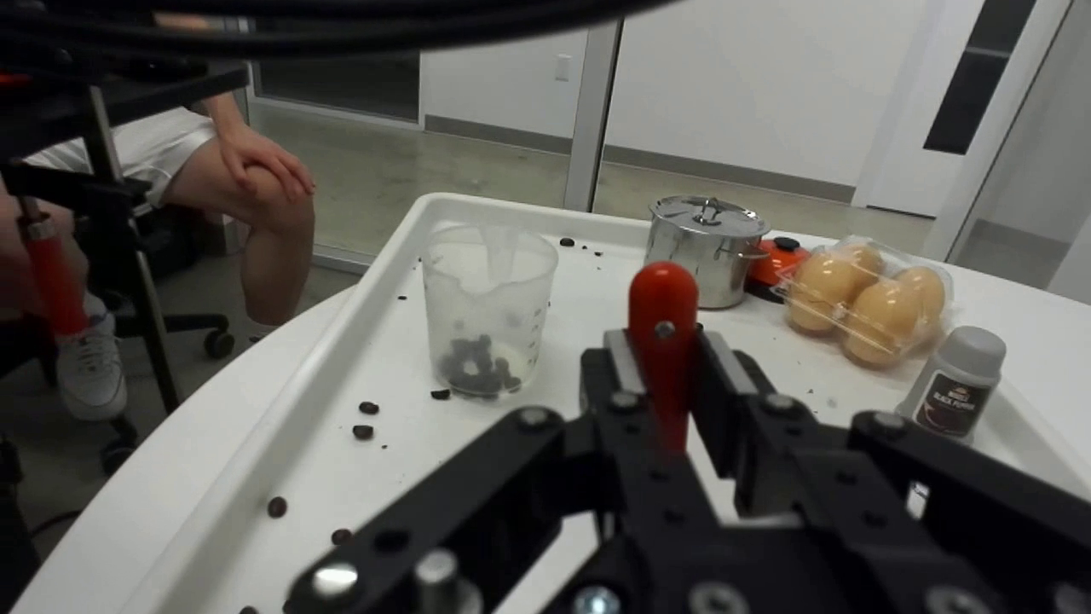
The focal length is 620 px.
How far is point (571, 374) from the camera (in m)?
0.41
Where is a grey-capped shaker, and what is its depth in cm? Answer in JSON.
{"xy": [959, 383], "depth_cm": 37.3}
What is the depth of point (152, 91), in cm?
42.3
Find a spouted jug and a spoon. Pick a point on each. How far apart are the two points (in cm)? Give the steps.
Spouted jug: at (490, 315), depth ≈ 34.4 cm
Spoon: at (665, 295), depth ≈ 16.3 cm
Offset across the image ≈ 6.2 cm
Depth offset = 34.4 − 16.3 = 18.1 cm
Total distance = √(offset across the image² + depth offset²) = √(6.2² + 18.1²) = 19.1 cm
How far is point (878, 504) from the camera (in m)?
0.09
